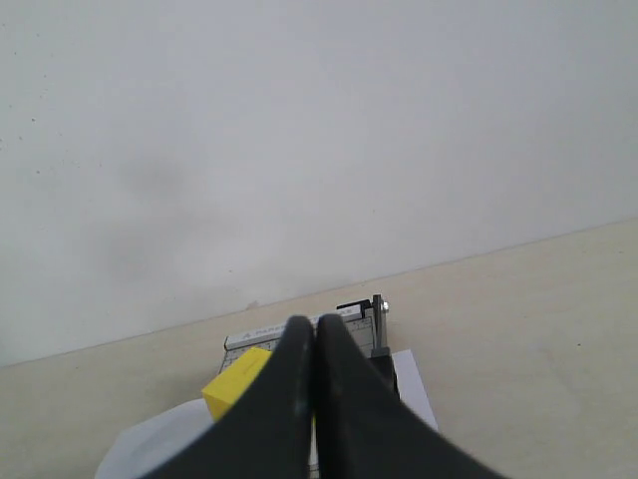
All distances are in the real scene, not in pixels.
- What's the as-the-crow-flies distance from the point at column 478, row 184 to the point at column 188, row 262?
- 16.4 in
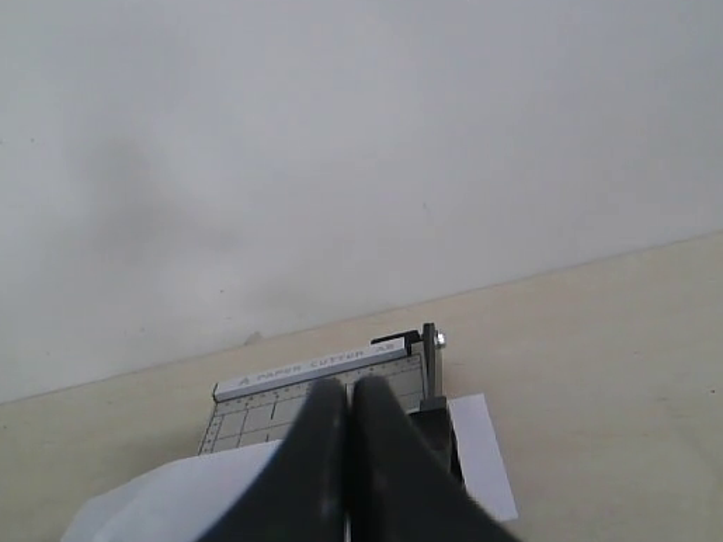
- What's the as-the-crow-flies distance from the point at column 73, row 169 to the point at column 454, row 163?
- 14.1 in
